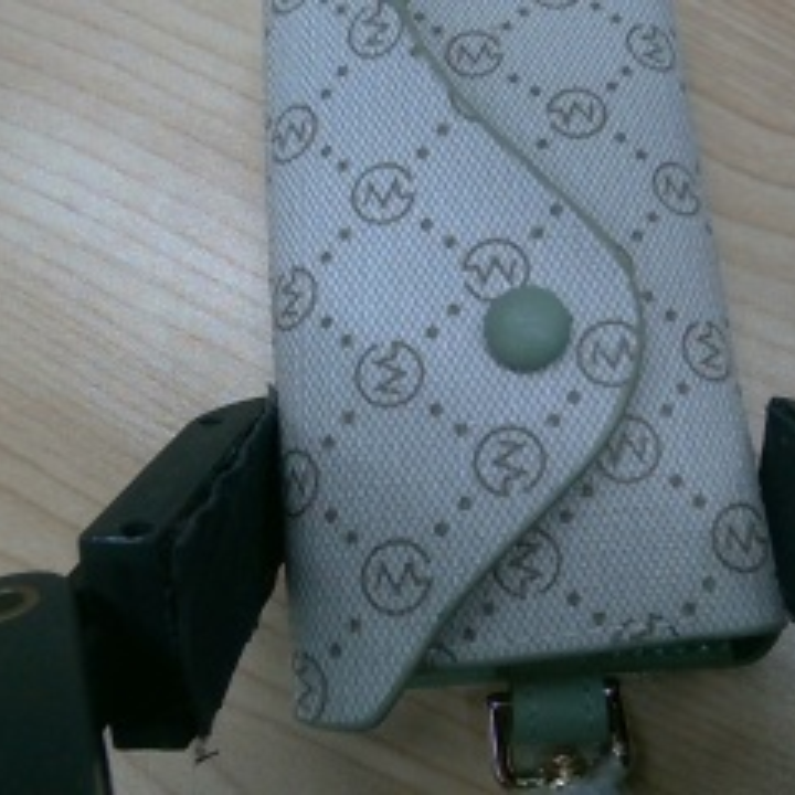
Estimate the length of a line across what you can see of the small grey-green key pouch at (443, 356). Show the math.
True size ≈ 5.4 cm
Edges: (280, 366), (726, 341)
Size in pixels = sqrt((726 - 280)^2 + (366 - 341)^2) = 447 px
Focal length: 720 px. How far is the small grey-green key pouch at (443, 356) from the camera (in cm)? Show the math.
Distance = focal length * true size / size in pixels = 720 * 5.4 / 447 = 8.7 cm
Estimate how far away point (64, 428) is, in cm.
11.3
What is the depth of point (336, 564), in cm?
7.8
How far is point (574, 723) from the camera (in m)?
0.081
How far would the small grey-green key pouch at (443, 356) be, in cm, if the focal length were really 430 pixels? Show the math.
Distance = focal length * true size / size in pixels = 430 * 5.4 / 447 = 5.2 cm
